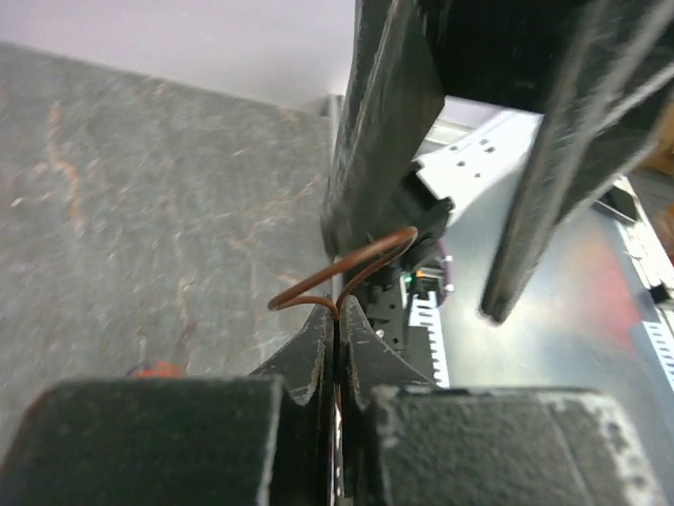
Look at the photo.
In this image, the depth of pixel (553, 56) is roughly 0.116 m.
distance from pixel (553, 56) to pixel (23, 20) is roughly 0.651 m
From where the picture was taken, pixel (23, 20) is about 0.513 m away.
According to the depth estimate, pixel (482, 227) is 0.592 m from the camera.
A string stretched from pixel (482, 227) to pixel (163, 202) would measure 0.422 m.
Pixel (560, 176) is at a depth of 0.075 m.
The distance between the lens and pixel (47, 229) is 0.399 m.
